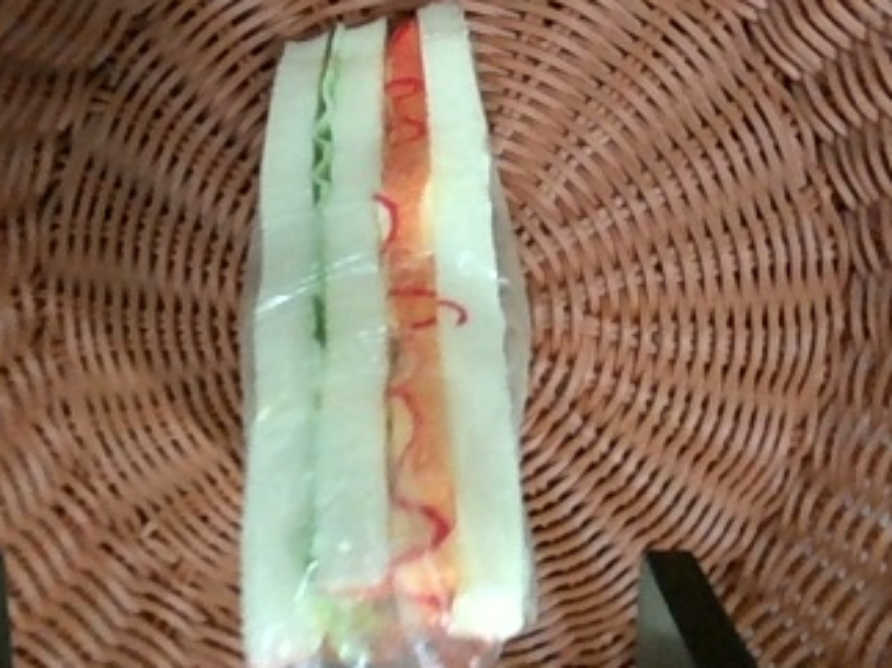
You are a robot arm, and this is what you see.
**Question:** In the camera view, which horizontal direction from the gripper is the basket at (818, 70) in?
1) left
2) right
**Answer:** 2)

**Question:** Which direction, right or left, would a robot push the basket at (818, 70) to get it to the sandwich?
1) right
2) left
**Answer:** 2)

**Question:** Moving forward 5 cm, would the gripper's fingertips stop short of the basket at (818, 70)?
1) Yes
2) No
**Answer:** 1)

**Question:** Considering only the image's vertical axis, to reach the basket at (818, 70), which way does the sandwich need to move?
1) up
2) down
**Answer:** 1)

